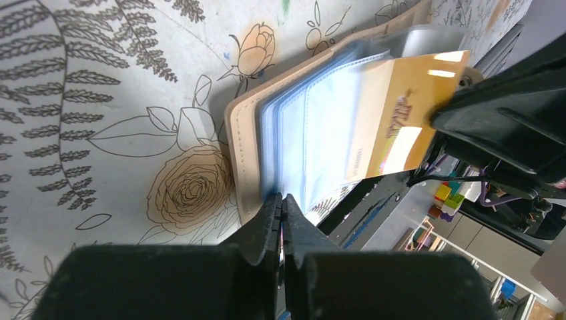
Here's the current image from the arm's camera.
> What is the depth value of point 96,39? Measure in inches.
about 2.6 inches
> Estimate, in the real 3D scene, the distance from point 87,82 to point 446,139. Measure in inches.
about 16.3 inches
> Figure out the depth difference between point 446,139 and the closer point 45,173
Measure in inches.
about 12.4 inches
